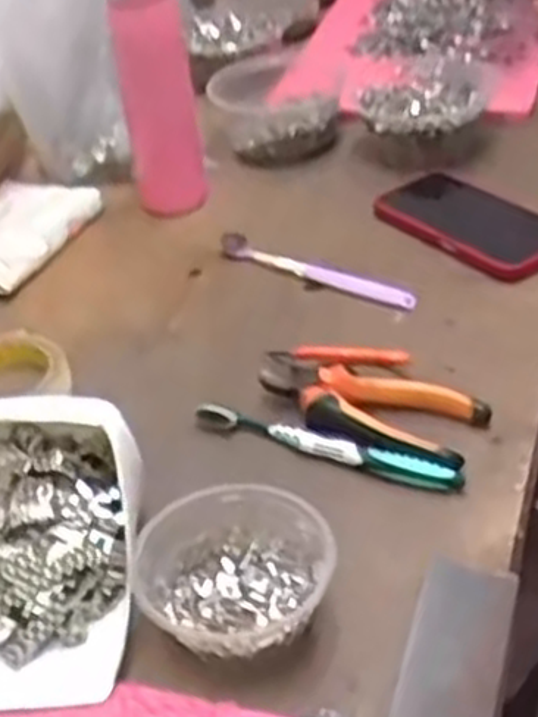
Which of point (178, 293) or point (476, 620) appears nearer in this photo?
point (476, 620)

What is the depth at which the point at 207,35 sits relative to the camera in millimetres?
1123

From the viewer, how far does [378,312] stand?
782mm

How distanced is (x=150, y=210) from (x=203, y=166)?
0.085 meters

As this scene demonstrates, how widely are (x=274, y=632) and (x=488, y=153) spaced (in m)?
0.588

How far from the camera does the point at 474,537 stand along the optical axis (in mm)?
584

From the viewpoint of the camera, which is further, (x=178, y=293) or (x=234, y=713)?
(x=178, y=293)

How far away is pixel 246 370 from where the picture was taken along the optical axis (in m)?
0.729

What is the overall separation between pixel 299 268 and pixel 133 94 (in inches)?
8.65

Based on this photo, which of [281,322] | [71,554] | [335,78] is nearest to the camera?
[71,554]

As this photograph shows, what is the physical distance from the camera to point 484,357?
2.409 ft

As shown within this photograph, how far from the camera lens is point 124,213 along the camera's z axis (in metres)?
0.918

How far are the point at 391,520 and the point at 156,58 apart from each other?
47.5cm

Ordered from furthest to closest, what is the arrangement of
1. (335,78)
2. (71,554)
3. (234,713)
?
(335,78), (71,554), (234,713)

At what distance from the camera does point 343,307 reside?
0.794 metres

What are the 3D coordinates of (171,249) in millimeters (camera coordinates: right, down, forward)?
(-84, -93, 876)

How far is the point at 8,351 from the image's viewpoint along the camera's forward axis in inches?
30.01

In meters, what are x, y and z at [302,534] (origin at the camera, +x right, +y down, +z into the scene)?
(0.018, 0.096, 0.551)

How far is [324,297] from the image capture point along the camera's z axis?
804 millimetres

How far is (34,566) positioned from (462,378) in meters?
0.321

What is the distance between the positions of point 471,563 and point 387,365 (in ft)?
0.558

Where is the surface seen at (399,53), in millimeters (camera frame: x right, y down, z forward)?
(138, -325, 1125)

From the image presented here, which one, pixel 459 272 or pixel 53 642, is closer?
pixel 53 642
